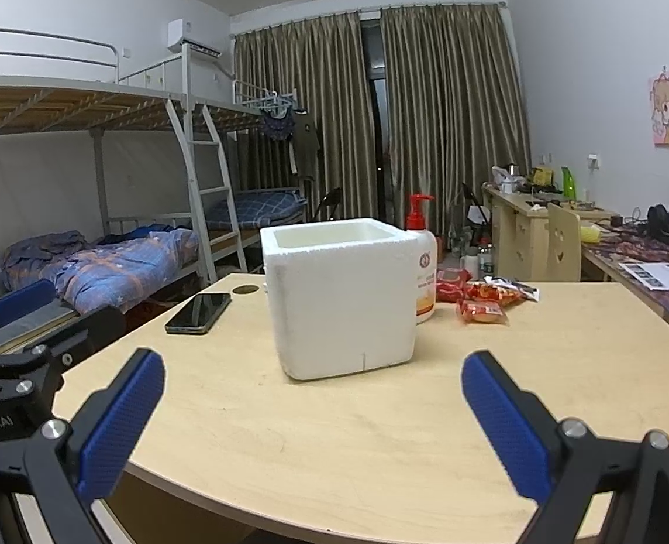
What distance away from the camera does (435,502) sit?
23.7 centimetres

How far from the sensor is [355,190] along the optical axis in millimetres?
3915

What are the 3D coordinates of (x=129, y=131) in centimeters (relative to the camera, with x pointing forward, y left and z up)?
(251.7, 173.5, 117.6)

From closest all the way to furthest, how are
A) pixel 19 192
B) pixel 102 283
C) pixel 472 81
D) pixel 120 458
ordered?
pixel 120 458
pixel 102 283
pixel 19 192
pixel 472 81

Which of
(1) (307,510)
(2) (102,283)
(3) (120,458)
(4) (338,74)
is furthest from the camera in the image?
(4) (338,74)

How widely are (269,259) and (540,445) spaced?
334mm

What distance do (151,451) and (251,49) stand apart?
15.015 ft

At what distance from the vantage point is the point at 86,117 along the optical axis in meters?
1.734

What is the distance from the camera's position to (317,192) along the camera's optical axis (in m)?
4.038

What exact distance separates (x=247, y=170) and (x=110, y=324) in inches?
171.71

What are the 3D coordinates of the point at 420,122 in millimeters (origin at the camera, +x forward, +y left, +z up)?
(3448, -922, 1546)

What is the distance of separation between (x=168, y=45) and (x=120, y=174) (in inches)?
58.75

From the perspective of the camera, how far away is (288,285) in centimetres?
38.4

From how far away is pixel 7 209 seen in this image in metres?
1.526

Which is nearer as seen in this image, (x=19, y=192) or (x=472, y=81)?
(x=19, y=192)

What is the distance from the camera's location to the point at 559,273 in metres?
1.068

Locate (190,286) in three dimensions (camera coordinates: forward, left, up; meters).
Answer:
(2.543, 1.077, -0.115)

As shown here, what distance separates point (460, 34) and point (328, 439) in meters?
4.079

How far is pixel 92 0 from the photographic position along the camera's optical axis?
1.783 metres

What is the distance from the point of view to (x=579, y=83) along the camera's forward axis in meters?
1.708

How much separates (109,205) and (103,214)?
0.102 meters

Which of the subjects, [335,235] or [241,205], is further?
[241,205]

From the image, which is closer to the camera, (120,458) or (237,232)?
(120,458)
